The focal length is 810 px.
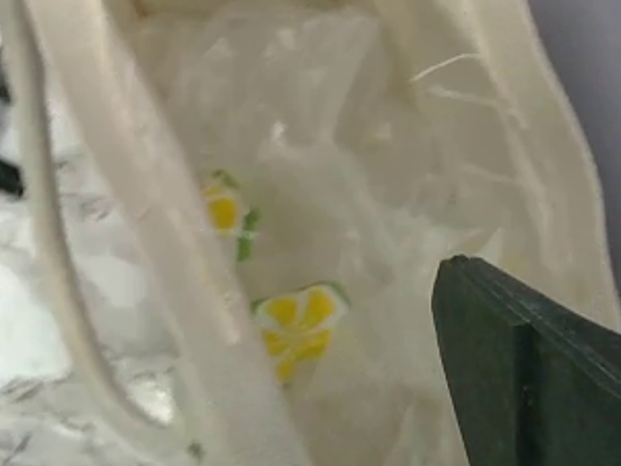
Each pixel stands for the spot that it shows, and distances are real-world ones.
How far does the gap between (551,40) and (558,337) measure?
10.93 inches

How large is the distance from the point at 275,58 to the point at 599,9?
0.149m

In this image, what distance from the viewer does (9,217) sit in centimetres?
52.1

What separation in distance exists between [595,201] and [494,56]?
56mm

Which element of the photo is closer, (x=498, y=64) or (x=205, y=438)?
(x=205, y=438)

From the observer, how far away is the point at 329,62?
0.384 meters

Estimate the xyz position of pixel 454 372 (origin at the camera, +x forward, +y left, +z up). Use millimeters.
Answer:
(141, -24, -23)

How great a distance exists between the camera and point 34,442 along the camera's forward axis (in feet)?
1.610

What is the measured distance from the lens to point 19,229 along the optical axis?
0.520 m

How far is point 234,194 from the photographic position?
0.398 m

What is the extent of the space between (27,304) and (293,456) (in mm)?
329

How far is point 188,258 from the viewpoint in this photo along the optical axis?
245 mm

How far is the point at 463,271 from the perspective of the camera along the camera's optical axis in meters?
0.136

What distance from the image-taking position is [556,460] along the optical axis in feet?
0.341

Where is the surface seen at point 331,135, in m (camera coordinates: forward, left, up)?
(0.370, -0.009, 0.045)

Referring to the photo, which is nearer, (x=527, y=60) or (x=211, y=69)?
(x=527, y=60)

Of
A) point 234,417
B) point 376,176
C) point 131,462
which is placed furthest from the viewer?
point 131,462

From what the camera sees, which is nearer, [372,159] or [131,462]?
[372,159]

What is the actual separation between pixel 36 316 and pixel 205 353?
31.0 centimetres

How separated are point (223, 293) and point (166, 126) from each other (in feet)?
0.207

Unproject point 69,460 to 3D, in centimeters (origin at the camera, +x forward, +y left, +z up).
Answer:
(49.1, 14.7, -13.8)

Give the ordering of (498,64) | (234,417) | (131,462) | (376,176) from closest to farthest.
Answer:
(234,417) → (498,64) → (376,176) → (131,462)

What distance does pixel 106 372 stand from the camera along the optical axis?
36.3cm
